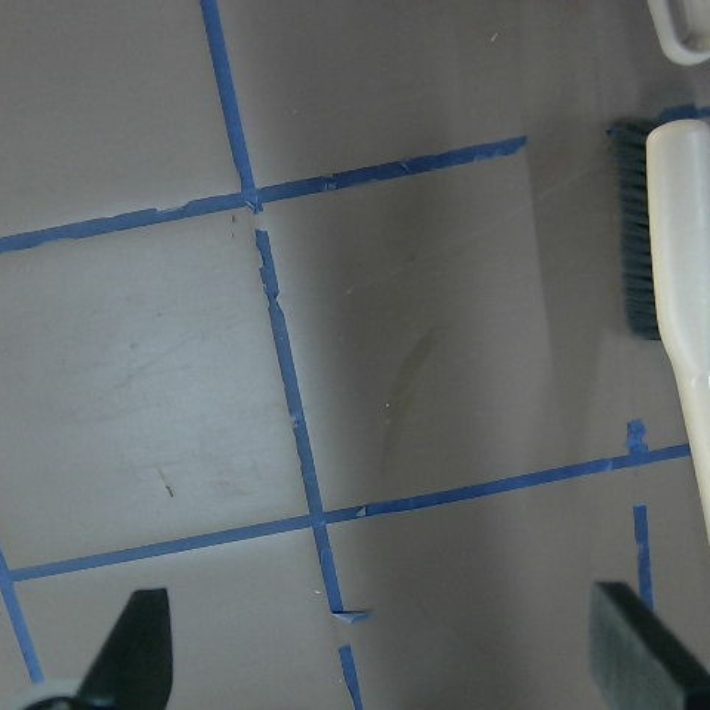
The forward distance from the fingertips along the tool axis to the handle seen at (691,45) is 29.4 cm.
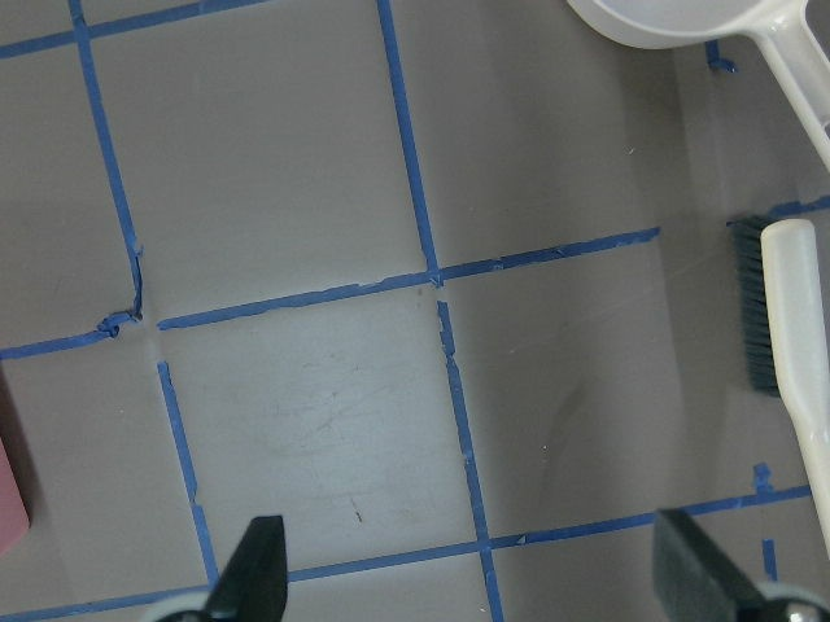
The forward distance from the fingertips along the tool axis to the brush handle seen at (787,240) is 28.4 cm.
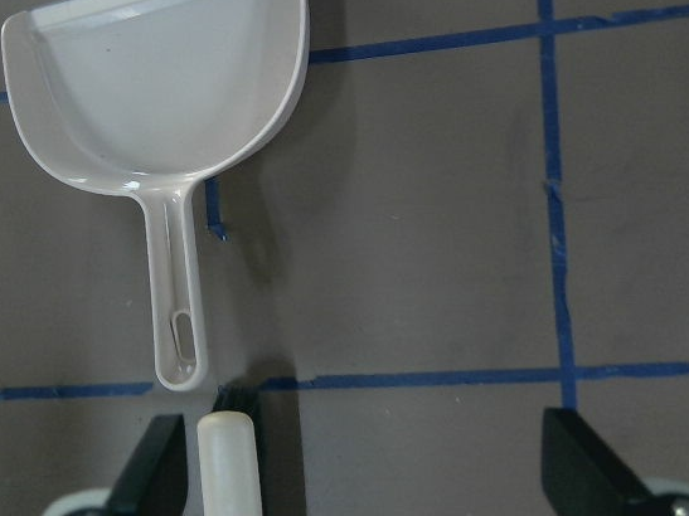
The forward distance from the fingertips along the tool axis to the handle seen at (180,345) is 24.5 cm.
